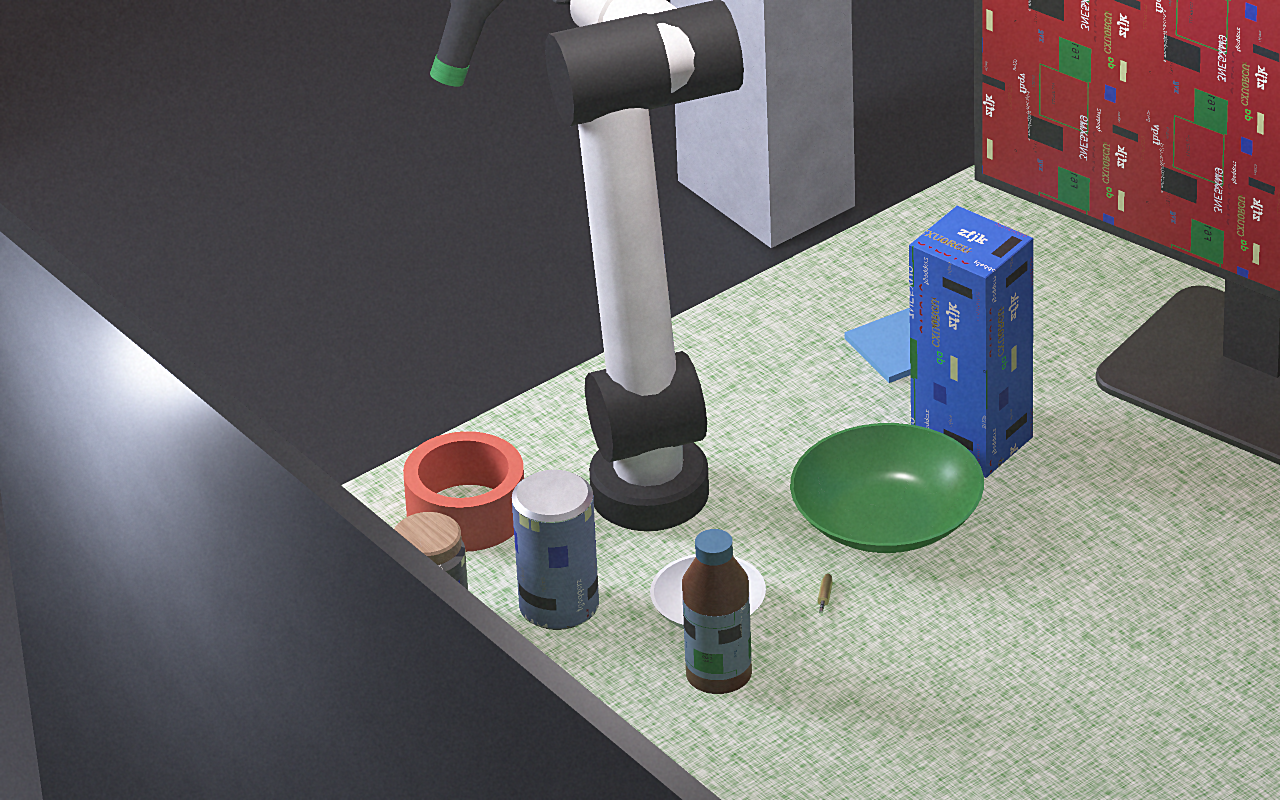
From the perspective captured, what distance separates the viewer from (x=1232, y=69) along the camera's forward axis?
15.806ft

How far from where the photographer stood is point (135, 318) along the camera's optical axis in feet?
14.428

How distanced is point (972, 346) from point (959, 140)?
1.667 metres

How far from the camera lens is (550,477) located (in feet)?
15.572

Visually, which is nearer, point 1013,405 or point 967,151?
point 1013,405

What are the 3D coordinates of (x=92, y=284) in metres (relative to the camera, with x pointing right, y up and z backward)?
(-0.415, 0.088, -4.433)

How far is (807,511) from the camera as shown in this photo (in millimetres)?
4853

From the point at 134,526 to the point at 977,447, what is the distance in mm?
778

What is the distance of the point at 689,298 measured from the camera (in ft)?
20.601

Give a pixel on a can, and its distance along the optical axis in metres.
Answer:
[555,549], 4.726 metres

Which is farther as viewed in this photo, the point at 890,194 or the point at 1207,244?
the point at 890,194

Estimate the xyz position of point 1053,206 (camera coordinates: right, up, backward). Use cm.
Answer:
(35.6, 16.7, -503.6)

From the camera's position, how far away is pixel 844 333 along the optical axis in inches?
199.64

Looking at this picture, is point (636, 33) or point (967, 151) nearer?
point (636, 33)

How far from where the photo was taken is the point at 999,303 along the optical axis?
4.820 m

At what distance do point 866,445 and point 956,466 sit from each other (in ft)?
0.265

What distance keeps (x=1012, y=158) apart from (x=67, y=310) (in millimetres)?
967

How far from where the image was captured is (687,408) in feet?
15.830
